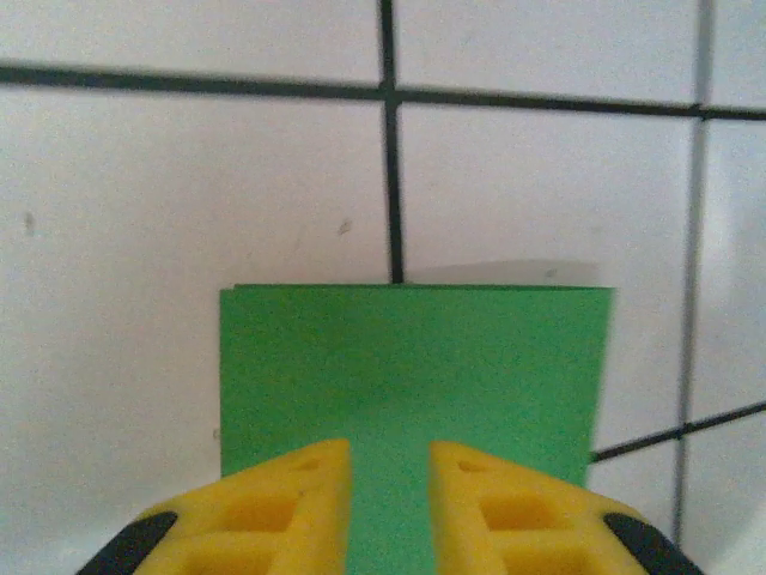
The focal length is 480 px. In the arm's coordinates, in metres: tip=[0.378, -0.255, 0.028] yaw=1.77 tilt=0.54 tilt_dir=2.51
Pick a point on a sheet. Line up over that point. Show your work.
Sheet: pixel (413, 359)
Where the gripper would land: (357, 431)
Gap right in the image ≈ 0.014 m
Gap up in the image ≈ 0.015 m
Image right, in the arm's axes = (cos(yaw), sin(yaw)) = (cos(1.77), sin(1.77)) = (-0.198, 0.980)
Image up, in the arm's axes = (-sin(yaw), cos(yaw)) = (-0.980, -0.198)
Move = gap right · image right + gap up · image up = 0.014 · (-0.198, 0.980) + 0.015 · (-0.980, -0.198) = (-0.017, 0.011) m
New position = tip + move = (0.378, -0.255) + (-0.017, 0.011) = (0.361, -0.244) m
Distance to move = √((-0.017)² + 0.011²) = 0.02025 m
Lined up before moving (within 0.02 m)? 0.02025 ≥ 0.02, so no
